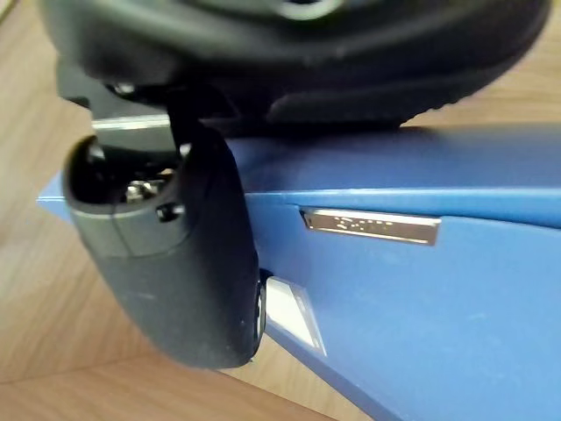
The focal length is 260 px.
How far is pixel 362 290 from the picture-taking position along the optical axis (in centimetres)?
8.0

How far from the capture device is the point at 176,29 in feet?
0.129

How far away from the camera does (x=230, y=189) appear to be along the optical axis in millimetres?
62

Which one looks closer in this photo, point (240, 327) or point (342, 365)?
point (240, 327)

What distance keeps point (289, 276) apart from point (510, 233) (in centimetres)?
6.3

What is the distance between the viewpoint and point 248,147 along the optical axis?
0.090 metres

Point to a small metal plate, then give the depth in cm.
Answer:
(368,226), 6.4 cm

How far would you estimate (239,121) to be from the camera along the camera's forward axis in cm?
7.4

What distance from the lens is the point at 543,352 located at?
6.3 cm

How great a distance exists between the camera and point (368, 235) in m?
0.066

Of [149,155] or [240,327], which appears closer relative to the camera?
[149,155]

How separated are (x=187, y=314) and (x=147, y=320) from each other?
1.1cm

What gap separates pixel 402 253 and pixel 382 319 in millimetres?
32

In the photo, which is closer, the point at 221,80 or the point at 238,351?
the point at 221,80

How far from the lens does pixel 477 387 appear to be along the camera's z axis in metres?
0.086

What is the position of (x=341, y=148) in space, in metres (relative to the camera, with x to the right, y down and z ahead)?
(0.016, -0.018, 0.074)

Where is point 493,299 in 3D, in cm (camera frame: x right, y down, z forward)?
(4.7, 1.9, 6.0)

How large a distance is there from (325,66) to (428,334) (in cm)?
8.0
